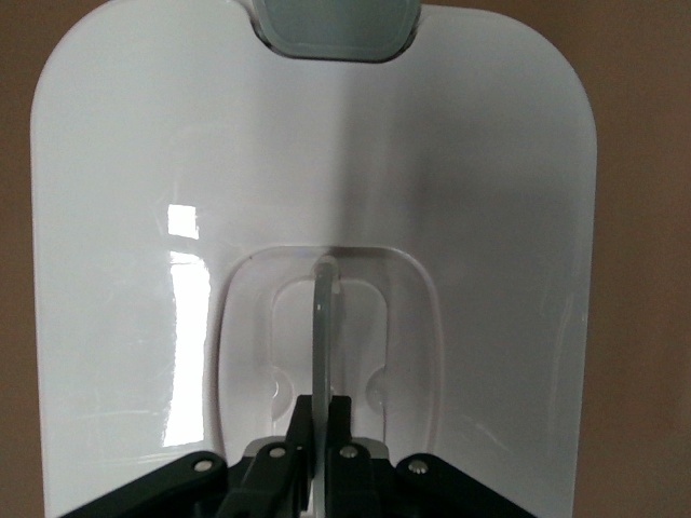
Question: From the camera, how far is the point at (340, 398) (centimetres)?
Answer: 15.9 cm

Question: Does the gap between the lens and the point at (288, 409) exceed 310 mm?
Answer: no

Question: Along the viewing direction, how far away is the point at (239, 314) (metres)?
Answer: 0.202 m

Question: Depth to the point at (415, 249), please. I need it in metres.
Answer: 0.210 m

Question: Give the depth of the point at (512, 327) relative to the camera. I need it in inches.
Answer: 8.7 in

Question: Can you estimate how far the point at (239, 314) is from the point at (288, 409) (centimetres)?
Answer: 5.2 cm

